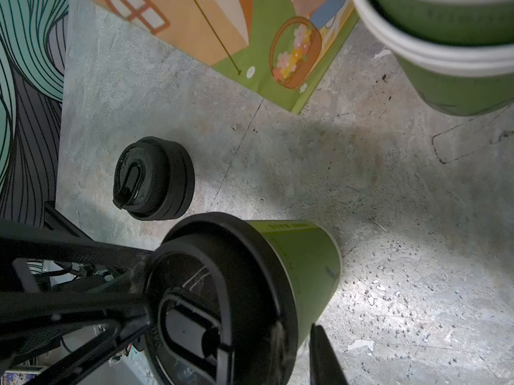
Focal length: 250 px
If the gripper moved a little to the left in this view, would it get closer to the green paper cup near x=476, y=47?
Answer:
no
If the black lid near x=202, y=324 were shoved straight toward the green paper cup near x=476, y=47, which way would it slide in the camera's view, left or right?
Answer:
right
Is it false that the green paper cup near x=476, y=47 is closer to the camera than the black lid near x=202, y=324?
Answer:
no
